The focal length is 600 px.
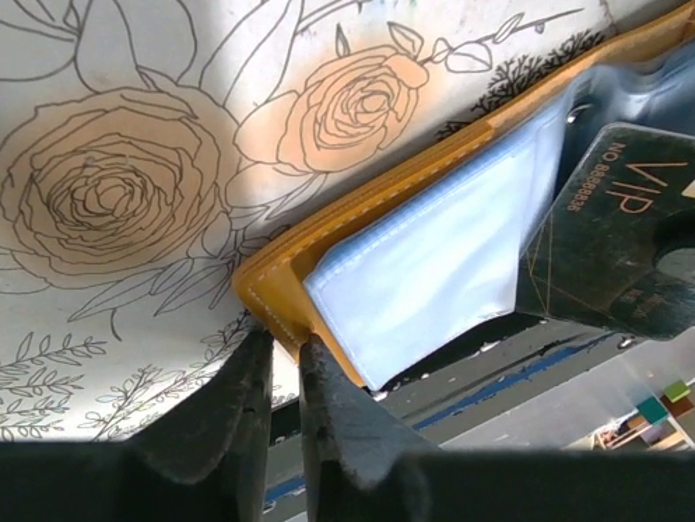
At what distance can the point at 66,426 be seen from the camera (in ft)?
0.45

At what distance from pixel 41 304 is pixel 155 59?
0.164 ft

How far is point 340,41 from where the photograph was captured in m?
0.09

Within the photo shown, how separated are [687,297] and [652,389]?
1.893ft

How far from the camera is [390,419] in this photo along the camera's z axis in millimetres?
92

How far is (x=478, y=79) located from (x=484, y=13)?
1.4cm

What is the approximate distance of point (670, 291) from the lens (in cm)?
16.7

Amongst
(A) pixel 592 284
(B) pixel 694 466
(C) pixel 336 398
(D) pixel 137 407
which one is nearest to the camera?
(B) pixel 694 466

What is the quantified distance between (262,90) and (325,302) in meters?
0.06

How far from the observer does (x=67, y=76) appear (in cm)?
7.0

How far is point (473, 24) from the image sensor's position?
0.10 meters

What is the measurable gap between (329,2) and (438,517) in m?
0.07

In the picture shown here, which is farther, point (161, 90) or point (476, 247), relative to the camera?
point (476, 247)

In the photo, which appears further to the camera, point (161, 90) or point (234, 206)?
point (234, 206)

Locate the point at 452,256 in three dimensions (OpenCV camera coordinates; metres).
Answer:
(0.025, -0.001, 0.149)

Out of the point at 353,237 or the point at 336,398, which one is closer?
the point at 336,398

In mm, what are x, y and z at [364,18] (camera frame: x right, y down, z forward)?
(2, -35, 88)

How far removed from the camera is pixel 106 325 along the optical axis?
0.372 feet

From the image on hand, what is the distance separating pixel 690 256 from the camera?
14.5 cm

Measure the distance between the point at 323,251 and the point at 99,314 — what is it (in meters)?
0.05

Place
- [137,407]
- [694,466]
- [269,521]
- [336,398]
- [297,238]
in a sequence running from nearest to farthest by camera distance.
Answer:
[694,466] → [336,398] → [297,238] → [137,407] → [269,521]

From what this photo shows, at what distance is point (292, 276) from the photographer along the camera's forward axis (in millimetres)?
123

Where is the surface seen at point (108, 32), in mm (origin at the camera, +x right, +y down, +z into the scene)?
(-28, -27, 69)
